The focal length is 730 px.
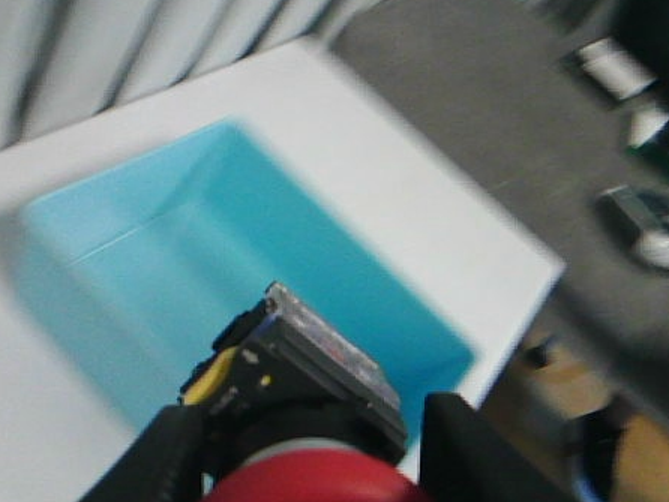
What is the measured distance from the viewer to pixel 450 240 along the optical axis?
87.9cm

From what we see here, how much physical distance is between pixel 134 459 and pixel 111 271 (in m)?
0.55

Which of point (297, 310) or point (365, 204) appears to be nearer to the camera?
point (297, 310)

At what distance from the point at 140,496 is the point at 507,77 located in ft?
3.91

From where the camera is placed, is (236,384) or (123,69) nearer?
(236,384)

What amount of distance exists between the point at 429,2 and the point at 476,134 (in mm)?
304

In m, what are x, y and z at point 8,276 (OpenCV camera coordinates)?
(-0.258, 0.020, 0.584)

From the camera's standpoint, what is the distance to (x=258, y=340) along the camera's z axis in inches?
4.95

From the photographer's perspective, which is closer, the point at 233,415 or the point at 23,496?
the point at 233,415

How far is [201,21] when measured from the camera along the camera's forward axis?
0.75 meters

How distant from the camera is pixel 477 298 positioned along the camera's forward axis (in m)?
0.83

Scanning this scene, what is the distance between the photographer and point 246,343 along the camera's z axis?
12.6 centimetres

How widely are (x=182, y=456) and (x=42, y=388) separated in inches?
19.11

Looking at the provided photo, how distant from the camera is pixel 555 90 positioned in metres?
1.25

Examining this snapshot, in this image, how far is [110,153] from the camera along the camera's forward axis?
72.2 cm

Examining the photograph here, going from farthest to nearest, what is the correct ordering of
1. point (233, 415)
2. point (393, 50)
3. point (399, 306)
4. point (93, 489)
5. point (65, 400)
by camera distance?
point (393, 50) > point (399, 306) > point (65, 400) > point (233, 415) > point (93, 489)

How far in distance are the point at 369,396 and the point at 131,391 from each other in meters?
0.43

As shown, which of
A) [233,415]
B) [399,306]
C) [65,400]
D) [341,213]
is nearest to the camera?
[233,415]

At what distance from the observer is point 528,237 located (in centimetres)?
95.3

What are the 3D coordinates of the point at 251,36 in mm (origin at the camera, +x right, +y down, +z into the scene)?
(-99, -254, 875)

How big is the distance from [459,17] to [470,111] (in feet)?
0.82

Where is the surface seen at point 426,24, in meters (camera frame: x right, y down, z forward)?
(0.146, -0.358, 1.168)

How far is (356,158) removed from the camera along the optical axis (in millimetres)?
895
